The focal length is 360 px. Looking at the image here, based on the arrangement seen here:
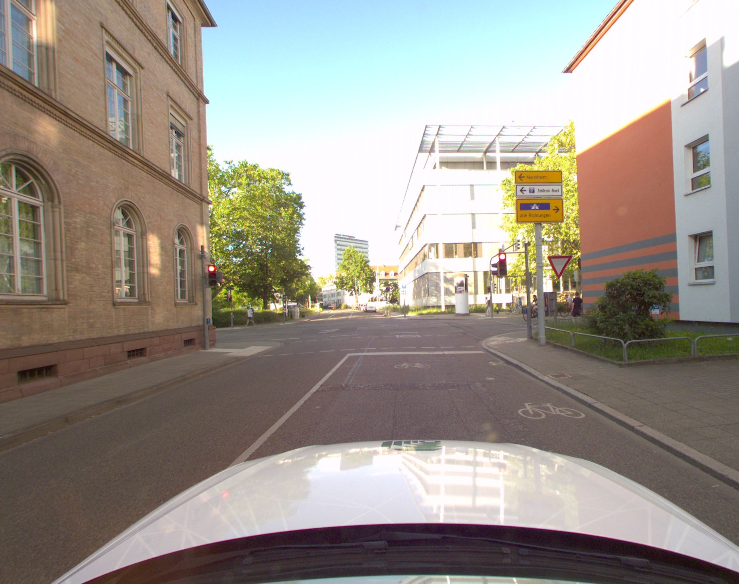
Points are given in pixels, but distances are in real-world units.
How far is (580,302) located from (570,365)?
37.8 ft

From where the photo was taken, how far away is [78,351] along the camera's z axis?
8762mm

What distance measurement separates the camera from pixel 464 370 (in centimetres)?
815

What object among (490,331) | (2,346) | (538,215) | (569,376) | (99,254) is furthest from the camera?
(490,331)

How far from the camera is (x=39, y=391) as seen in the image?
769cm

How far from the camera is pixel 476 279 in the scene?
1834 inches

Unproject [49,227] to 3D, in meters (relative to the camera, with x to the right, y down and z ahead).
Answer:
(-6.70, -1.33, 8.54)

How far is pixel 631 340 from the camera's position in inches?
278

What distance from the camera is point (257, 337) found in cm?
2051

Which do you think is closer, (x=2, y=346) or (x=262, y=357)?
(x=2, y=346)

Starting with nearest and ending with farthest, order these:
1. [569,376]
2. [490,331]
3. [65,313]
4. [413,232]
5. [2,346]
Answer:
[569,376] → [2,346] → [65,313] → [490,331] → [413,232]

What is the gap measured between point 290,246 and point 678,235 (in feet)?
99.3

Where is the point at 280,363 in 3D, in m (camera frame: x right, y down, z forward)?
(-2.46, 2.03, 10.65)

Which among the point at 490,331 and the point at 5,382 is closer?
the point at 5,382

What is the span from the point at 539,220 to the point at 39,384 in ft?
41.3

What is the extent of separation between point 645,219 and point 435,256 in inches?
1381

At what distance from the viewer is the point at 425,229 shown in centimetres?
4667

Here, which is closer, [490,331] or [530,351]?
[530,351]

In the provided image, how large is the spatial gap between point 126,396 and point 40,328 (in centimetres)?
246

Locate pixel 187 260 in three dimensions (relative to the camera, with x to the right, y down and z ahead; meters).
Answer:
(-6.71, -1.15, 14.54)

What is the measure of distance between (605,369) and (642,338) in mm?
2103

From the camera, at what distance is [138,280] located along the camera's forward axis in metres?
11.5

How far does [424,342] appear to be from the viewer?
1374 centimetres
